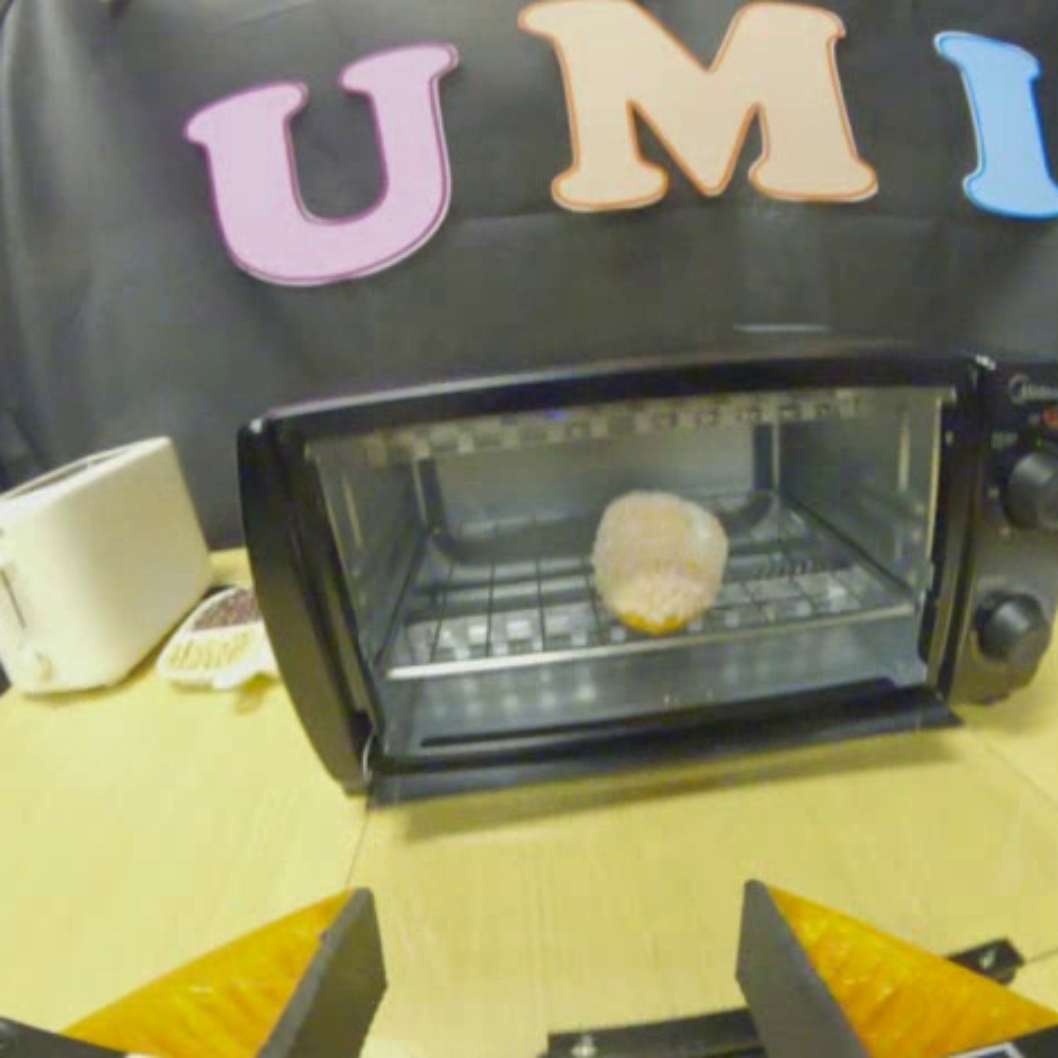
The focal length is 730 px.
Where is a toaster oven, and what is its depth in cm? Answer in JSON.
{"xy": [877, 460], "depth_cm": 33.6}
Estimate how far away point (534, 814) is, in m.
0.310
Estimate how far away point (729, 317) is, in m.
0.697
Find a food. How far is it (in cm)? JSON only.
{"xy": [657, 539], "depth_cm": 29.5}
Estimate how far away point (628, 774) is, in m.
0.331
